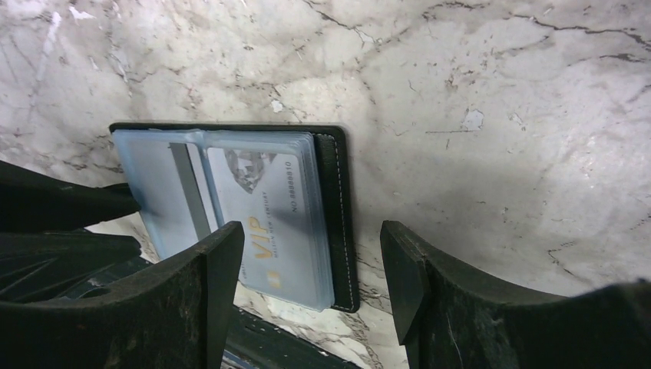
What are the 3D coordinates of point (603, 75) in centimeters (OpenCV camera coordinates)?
(8.1, -3.3, 9.7)

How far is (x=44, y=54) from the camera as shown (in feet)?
0.69

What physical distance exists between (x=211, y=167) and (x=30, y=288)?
0.370ft

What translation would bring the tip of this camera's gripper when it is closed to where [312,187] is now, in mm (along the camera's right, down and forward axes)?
(0, -18, 0)

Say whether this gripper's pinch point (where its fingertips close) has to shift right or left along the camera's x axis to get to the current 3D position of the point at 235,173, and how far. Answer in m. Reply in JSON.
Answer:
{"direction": "left", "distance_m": 0.039}

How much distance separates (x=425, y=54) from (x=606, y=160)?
68 mm

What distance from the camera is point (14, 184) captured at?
165 millimetres

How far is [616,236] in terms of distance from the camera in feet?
0.37

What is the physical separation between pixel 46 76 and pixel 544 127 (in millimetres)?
285

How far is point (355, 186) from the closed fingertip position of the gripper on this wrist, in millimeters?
27

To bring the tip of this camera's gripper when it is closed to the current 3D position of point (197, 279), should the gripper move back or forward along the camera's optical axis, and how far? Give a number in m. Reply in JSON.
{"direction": "back", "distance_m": 0.055}

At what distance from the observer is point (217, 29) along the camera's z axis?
0.15 metres

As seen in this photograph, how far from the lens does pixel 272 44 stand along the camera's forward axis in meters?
0.14

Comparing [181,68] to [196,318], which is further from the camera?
[181,68]

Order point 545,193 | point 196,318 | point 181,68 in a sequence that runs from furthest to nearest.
1. point 181,68
2. point 545,193
3. point 196,318

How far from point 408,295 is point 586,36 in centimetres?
9.3

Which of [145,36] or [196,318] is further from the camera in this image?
[145,36]

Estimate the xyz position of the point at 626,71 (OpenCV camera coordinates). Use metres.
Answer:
(0.086, -0.033, 0.095)

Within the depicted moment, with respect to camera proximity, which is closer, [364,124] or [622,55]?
[622,55]

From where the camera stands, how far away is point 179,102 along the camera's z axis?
0.577ft

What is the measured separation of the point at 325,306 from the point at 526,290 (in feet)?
0.41

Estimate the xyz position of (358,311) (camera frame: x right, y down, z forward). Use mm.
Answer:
(17, 69, 185)

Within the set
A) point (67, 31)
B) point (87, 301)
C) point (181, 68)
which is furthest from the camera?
point (67, 31)

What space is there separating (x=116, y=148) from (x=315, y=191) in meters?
0.15

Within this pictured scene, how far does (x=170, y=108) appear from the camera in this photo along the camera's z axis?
0.18 m

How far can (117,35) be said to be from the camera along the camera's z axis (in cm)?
17.5

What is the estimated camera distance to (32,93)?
23.4 centimetres
